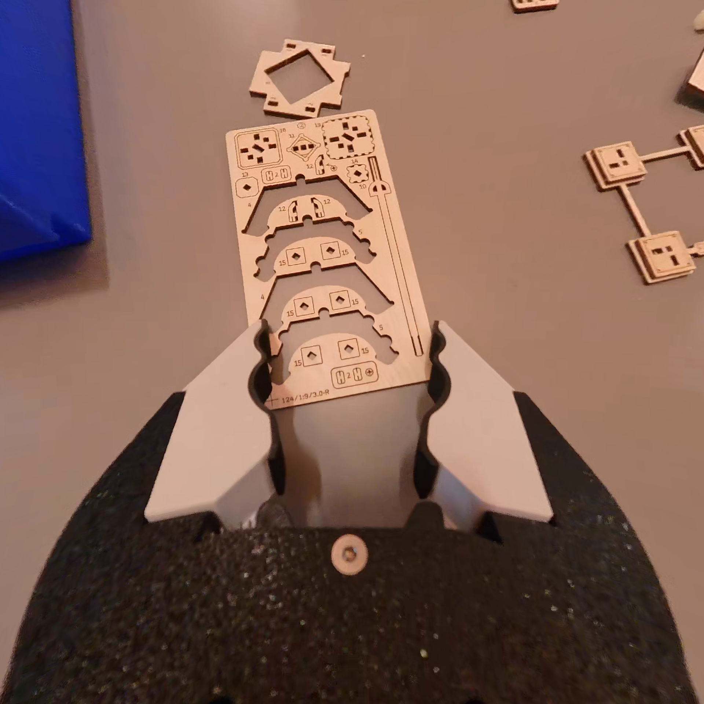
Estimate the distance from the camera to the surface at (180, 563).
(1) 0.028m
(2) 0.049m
(2)
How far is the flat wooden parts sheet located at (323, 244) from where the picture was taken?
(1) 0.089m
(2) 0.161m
(2)
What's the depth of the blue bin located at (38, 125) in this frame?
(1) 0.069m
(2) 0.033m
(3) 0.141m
(3)
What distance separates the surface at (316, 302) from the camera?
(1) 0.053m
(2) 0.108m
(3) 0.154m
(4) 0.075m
(3)
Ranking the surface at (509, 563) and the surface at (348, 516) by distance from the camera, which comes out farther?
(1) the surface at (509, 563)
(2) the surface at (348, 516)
(2)
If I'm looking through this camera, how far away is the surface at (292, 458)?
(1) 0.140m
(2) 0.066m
(1)
